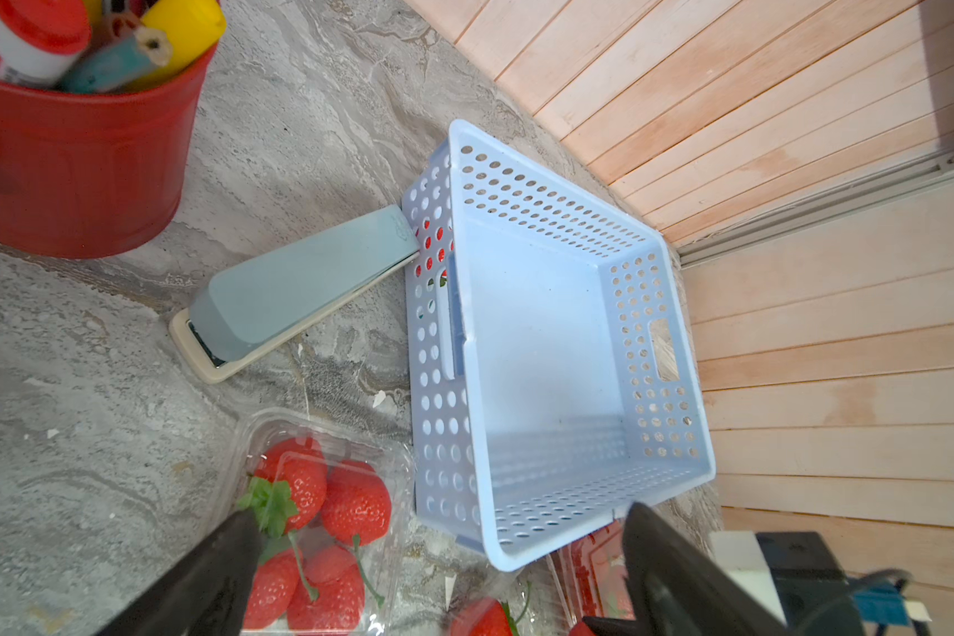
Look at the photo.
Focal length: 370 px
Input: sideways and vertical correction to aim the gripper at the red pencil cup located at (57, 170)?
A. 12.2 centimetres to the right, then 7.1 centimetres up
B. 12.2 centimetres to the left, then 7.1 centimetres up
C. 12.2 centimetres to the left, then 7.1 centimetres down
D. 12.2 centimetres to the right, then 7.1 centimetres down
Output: B
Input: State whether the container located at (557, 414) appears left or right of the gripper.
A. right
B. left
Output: A
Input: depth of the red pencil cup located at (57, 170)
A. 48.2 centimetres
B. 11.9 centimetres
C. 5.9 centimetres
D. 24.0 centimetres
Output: B
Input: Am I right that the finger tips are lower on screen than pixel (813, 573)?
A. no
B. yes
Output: A
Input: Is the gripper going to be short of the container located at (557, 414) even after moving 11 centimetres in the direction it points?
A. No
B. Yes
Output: B
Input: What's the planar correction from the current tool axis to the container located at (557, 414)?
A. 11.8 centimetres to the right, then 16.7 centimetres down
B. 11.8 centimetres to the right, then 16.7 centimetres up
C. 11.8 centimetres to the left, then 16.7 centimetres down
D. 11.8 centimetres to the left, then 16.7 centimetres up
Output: A
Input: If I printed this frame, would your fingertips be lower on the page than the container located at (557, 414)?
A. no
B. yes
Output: B
